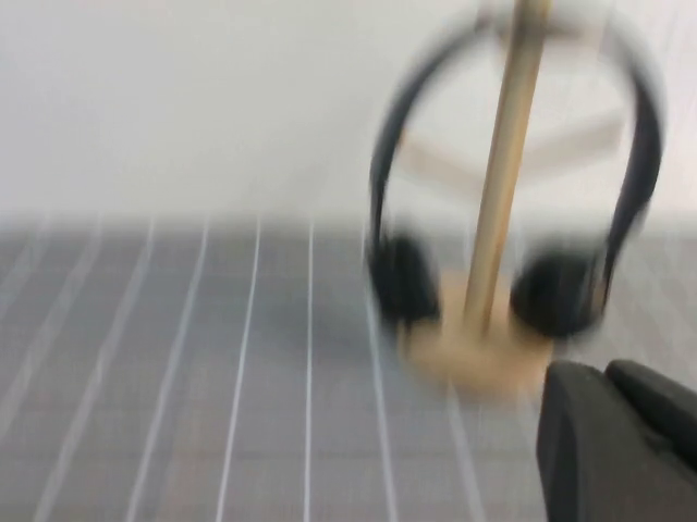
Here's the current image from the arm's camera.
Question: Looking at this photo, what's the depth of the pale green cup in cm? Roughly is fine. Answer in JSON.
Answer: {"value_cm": null}

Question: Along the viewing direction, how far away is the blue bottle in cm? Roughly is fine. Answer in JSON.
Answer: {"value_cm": null}

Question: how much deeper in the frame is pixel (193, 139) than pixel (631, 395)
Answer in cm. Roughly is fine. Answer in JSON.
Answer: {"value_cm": 49}

